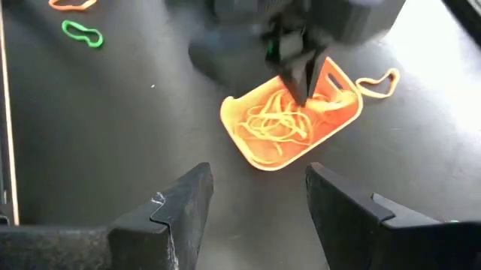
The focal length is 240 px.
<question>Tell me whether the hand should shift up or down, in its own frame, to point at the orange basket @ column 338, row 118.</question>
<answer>down</answer>
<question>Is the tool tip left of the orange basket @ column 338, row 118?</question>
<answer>yes</answer>
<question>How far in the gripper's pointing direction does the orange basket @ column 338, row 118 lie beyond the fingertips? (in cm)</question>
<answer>20 centimeters</answer>
